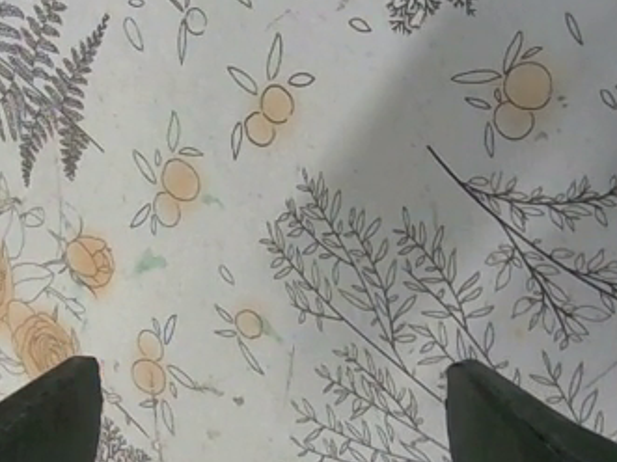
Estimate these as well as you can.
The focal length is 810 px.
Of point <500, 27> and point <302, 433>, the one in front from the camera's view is point <500, 27>.
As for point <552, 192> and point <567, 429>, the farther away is point <552, 192>.
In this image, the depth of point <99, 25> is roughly 22.4cm.
